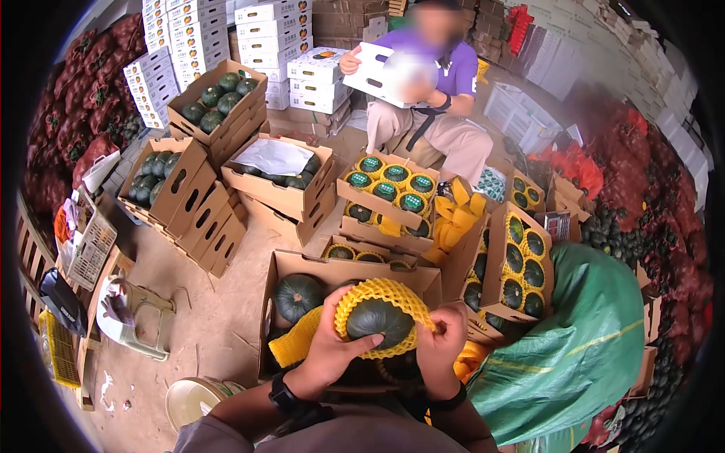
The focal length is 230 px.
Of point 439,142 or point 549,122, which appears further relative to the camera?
point 549,122

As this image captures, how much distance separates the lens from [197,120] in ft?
1.84

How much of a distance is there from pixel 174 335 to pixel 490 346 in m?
1.16

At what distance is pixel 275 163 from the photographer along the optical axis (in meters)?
0.74

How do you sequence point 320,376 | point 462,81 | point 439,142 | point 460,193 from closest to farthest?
point 320,376, point 462,81, point 439,142, point 460,193

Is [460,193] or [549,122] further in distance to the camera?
[549,122]

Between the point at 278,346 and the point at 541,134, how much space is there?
196.4cm

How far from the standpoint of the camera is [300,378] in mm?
235

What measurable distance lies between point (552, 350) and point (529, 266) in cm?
28.8

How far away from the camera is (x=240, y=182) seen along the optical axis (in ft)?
2.27

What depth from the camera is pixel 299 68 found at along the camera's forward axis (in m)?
0.90

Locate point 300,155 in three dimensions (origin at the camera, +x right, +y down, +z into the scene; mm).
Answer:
(-251, -241, 783)

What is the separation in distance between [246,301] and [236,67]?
943 millimetres

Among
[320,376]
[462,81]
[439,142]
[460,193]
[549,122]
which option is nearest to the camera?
[320,376]

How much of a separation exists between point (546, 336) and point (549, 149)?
1844 millimetres

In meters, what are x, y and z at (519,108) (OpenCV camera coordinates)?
(1.184, -0.909, 1.395)

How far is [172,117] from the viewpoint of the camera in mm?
540

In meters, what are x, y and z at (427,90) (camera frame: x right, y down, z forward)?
(0.199, -0.456, 0.691)

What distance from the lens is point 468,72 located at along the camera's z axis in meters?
0.68

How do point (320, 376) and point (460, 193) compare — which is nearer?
point (320, 376)

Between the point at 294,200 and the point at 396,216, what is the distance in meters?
0.36

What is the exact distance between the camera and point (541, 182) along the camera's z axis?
128.0 centimetres

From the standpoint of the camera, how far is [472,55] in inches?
25.89
